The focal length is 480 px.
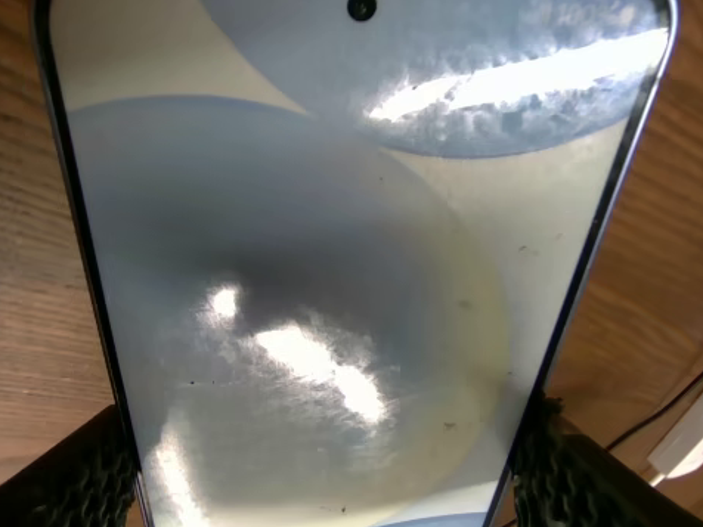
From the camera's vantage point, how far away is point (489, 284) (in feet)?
0.247

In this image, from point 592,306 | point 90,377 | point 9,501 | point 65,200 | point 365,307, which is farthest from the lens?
point 592,306

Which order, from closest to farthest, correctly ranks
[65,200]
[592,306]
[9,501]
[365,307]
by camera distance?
[9,501] < [365,307] < [65,200] < [592,306]

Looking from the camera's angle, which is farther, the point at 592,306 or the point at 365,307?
the point at 592,306

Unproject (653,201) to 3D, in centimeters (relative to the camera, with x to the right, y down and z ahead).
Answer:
(16.3, -3.4, 27.4)

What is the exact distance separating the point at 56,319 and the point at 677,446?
1.894 feet

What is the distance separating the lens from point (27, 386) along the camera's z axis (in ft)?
0.577

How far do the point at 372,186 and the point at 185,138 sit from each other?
0.086 feet

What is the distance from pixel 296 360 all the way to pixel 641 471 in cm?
62.3

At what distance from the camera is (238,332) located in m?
0.076

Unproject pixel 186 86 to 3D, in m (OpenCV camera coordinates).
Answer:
(-0.021, -0.023, 0.059)

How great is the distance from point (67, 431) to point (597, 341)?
324 millimetres

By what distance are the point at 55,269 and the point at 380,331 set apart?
5.17 inches

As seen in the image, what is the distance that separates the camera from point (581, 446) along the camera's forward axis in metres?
0.081

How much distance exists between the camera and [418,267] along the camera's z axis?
0.240 ft

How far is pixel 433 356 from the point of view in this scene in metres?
0.081

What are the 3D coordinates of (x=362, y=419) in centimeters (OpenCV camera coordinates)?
(0.2, 2.8, 8.6)

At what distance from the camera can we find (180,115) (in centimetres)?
6.1

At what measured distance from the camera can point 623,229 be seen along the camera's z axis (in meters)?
0.278

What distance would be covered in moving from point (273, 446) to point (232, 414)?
1.1 centimetres

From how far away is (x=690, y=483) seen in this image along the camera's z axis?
67.9 centimetres

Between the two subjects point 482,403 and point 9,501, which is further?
point 482,403
